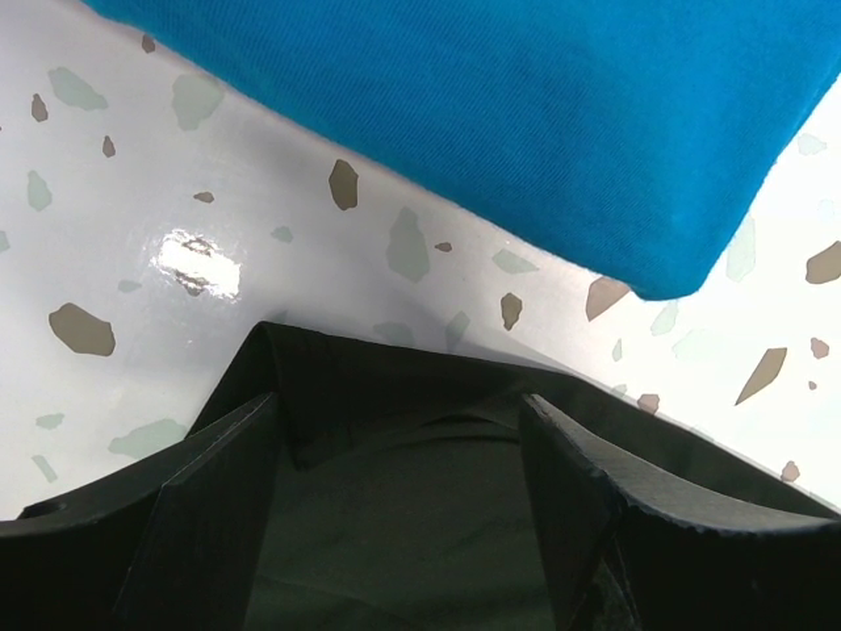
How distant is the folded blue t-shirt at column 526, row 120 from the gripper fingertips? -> Around 90 millimeters to the folded blue t-shirt at column 526, row 120.
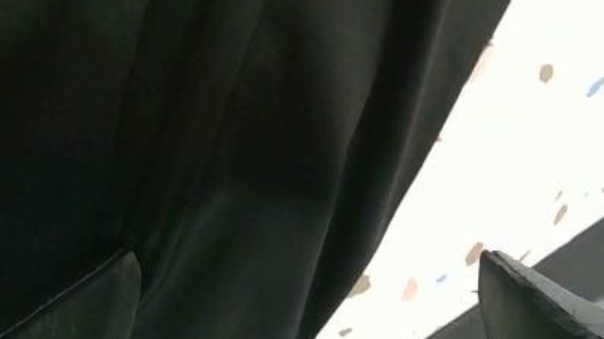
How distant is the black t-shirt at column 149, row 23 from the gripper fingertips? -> Around 68 millimeters to the black t-shirt at column 149, row 23.
